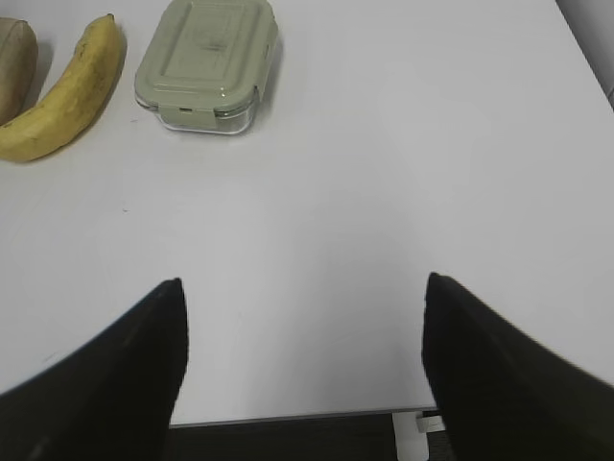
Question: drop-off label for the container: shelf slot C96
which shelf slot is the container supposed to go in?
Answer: it's supposed to go in shelf slot C96.

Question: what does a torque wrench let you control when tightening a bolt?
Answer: it lets you control how much twisting force goes into the bolt.

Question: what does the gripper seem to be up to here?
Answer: probably picking up or moving items on a table

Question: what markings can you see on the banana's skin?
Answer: small dark brown specks

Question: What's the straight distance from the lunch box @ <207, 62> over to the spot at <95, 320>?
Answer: approximately 21.9 cm

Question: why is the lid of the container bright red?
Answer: it isn't, it's a pale grey-green

